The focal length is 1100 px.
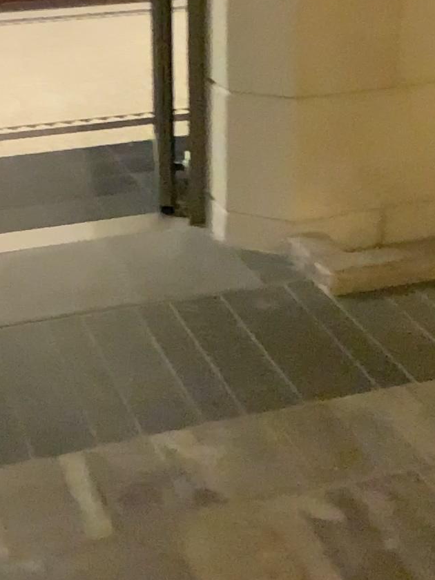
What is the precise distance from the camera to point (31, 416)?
2613mm

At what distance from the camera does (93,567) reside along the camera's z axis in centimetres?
216

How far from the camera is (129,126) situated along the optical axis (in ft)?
15.2

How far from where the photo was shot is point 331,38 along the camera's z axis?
319 cm

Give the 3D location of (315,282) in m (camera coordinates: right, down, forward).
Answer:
(0.29, -0.02, 3.25)

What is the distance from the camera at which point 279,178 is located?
3.34 m

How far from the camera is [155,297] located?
3.16m

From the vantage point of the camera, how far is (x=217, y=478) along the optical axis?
2.42 metres

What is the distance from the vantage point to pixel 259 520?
90.3 inches

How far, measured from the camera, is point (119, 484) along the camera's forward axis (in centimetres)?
239
